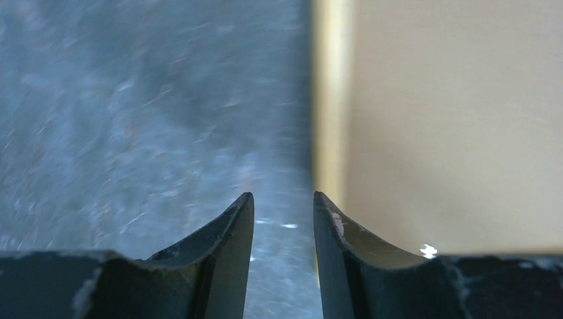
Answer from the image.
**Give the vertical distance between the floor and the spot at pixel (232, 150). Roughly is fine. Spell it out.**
Zero centimetres.

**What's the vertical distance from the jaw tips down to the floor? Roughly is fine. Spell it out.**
Six centimetres.

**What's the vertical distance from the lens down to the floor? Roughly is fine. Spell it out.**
Nineteen centimetres.

